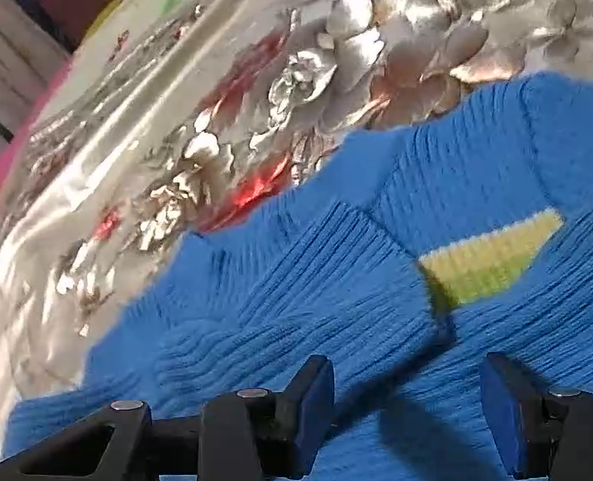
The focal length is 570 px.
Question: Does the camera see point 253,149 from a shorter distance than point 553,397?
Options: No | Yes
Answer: No

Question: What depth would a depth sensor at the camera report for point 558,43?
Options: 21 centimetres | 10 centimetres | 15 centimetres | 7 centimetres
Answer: 21 centimetres

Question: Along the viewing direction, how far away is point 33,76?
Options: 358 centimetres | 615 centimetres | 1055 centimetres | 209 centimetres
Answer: 209 centimetres

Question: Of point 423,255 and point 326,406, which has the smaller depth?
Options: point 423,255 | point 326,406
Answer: point 326,406

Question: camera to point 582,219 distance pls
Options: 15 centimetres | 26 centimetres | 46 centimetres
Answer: 15 centimetres

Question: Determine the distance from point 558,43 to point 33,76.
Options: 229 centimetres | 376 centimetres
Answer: 229 centimetres

